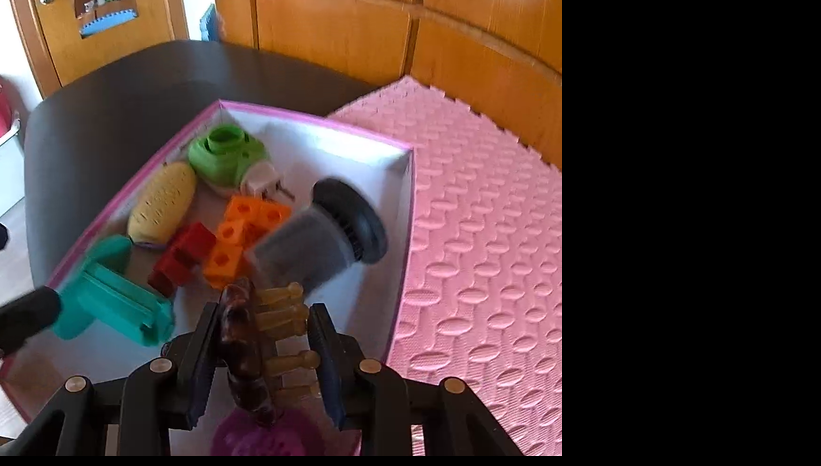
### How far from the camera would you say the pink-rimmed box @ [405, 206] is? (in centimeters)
19.2 cm

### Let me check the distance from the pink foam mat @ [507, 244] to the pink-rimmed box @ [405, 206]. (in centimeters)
11.7 cm

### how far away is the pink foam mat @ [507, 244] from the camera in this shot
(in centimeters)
20.0 cm

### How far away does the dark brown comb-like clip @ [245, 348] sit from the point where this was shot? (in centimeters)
8.7 cm

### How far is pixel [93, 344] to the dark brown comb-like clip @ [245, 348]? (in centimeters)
12.2 cm

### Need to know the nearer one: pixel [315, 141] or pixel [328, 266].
pixel [328, 266]

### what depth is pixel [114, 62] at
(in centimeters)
66.6 cm

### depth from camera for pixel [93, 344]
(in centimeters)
14.1 cm

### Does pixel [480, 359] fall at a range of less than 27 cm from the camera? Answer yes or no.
yes

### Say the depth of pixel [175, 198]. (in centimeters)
18.4 cm

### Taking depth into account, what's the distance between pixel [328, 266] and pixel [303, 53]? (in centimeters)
56.3 cm

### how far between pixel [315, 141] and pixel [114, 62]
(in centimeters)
79.6 cm

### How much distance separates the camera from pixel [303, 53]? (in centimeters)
54.0 cm

